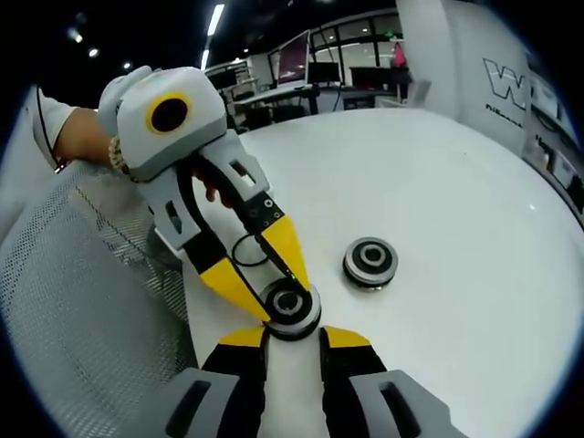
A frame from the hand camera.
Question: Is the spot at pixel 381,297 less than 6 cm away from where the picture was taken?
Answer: no

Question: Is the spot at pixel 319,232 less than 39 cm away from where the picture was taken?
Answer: yes

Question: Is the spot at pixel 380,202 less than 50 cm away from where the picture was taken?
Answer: yes

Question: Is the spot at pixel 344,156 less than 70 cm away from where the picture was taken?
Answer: yes

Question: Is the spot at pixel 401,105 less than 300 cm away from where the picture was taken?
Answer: yes

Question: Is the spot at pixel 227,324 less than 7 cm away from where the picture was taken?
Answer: no

